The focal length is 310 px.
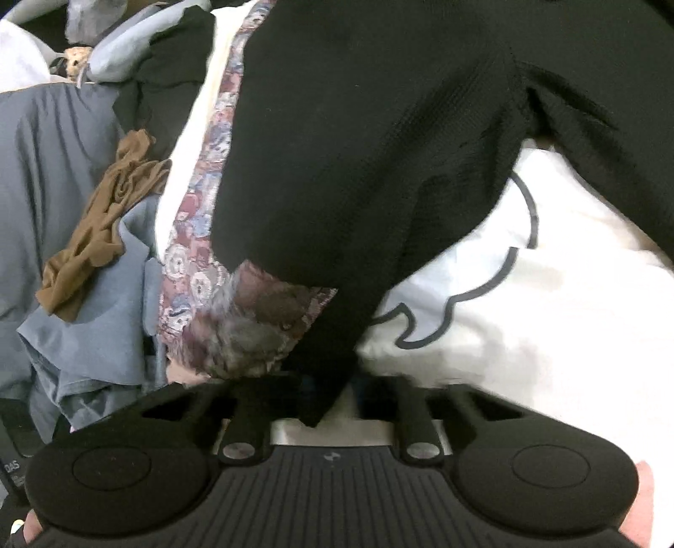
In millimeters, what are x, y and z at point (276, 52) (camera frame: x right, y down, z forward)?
(-55, -216, 225)

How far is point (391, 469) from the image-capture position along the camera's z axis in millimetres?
52

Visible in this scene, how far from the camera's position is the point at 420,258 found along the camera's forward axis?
135 mm

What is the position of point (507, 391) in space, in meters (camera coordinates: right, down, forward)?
(0.068, 0.041, 0.107)

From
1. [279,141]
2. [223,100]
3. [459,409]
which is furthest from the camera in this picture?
[223,100]

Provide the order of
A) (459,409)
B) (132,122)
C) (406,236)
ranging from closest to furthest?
(459,409), (406,236), (132,122)

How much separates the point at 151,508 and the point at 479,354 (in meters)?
0.12

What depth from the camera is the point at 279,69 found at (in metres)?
0.22

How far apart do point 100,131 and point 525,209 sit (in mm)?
644

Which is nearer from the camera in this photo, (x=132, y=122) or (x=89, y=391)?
(x=89, y=391)

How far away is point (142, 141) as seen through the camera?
0.38m

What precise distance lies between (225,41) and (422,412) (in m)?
0.48

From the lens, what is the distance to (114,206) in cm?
32.5

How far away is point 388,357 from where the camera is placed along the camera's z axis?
143 mm

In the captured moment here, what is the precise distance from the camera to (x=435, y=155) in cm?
12.5

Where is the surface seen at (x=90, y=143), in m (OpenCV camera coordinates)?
(-0.453, -0.266, 0.396)

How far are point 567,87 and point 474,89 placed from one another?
45 mm

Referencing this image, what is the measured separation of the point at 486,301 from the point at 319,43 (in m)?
0.23

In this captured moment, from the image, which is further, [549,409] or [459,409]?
[549,409]

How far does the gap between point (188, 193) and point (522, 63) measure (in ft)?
1.01

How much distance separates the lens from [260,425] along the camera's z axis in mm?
66

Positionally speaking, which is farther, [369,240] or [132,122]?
[132,122]

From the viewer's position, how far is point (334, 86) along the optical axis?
0.584 feet
